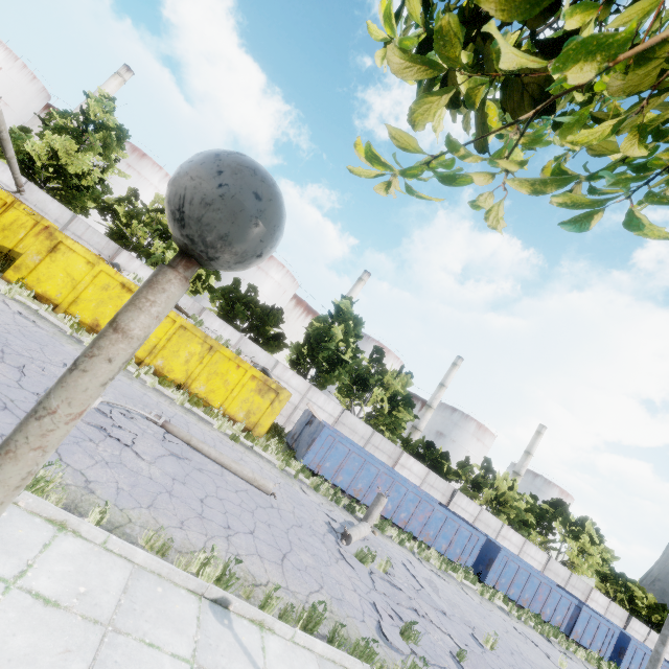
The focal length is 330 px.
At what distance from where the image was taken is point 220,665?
3.82 meters

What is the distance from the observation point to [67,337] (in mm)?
11219

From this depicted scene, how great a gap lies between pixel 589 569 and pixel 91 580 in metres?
49.1

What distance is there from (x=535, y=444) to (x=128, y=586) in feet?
260

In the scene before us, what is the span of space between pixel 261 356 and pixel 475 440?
5386cm

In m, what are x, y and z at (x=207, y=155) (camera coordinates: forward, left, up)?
(0.81, 0.31, 0.44)

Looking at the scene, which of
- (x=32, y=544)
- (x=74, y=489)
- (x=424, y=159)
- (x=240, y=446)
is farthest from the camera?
(x=240, y=446)

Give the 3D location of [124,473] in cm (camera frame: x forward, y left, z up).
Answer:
(611, 383, -253)

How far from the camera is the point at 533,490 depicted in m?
69.4

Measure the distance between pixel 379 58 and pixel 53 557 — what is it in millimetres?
5553

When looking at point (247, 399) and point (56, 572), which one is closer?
point (56, 572)

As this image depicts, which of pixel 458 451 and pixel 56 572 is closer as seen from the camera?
pixel 56 572

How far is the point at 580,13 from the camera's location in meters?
1.36

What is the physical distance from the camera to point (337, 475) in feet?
53.8

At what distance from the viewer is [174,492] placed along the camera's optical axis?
21.6 ft

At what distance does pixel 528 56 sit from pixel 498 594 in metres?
24.6

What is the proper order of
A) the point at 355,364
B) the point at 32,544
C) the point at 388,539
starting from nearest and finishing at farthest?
the point at 32,544 < the point at 388,539 < the point at 355,364

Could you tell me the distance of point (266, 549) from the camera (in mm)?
6898

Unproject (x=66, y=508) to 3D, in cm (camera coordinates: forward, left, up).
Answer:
(446, 357, -232)

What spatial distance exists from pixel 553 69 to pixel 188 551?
21.9 ft

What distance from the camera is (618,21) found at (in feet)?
4.36

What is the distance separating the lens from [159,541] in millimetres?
4773

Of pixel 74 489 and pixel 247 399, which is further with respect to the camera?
pixel 247 399
